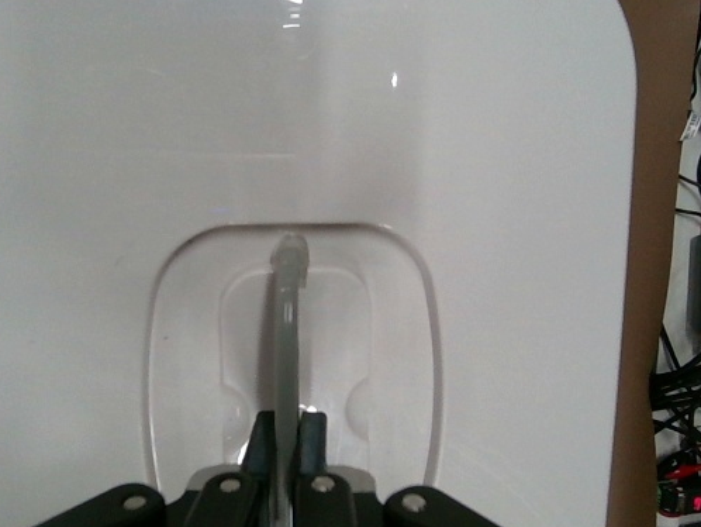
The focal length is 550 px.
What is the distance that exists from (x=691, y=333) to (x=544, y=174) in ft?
1.549

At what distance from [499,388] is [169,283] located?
0.112 m

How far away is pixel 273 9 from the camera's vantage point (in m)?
0.154

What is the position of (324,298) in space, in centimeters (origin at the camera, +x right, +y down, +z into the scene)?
(-0.8, 1.1, 17.1)

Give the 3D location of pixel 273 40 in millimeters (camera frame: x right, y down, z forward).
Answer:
(-22, -64, 156)

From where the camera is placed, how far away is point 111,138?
15.4cm

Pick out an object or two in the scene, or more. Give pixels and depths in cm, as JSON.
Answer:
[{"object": "thin handle", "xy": [289, 321], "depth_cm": 15.8}]

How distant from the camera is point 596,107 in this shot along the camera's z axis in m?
0.173

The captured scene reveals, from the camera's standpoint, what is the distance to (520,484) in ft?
0.632

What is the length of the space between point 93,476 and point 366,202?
12.4 centimetres

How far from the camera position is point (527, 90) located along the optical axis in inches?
6.68

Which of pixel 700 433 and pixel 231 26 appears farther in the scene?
pixel 700 433

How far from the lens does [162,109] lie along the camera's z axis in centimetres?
15.5

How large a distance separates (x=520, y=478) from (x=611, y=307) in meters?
0.066

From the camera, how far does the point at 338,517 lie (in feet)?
0.343

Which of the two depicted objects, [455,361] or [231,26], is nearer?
[231,26]

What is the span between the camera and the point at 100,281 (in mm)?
161

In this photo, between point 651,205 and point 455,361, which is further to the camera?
point 651,205
